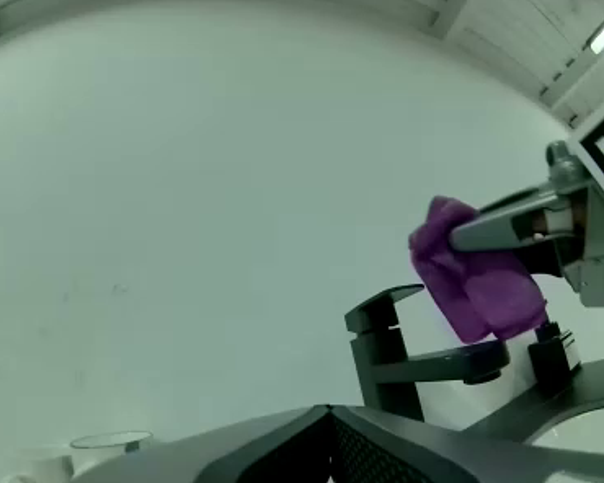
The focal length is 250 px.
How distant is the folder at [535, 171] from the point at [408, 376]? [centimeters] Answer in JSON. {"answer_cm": null}
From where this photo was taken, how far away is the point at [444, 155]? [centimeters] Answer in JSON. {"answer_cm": 50.0}
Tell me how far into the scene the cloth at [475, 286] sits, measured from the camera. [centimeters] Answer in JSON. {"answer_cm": 18.3}
